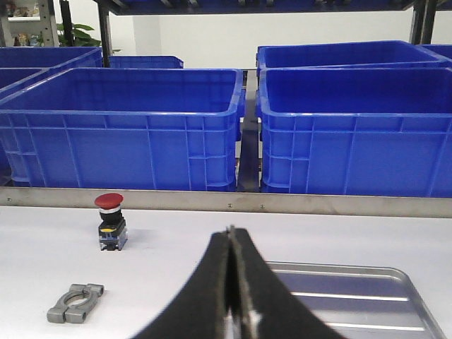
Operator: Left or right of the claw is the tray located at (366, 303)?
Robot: Right.
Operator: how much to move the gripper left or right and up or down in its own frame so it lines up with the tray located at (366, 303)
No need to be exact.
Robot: Right 15 cm, then down 21 cm.
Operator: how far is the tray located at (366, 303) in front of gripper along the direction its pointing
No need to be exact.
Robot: 21 cm.
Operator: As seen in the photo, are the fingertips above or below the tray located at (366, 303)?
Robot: Above.
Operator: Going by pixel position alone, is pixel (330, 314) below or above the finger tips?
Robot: Below.
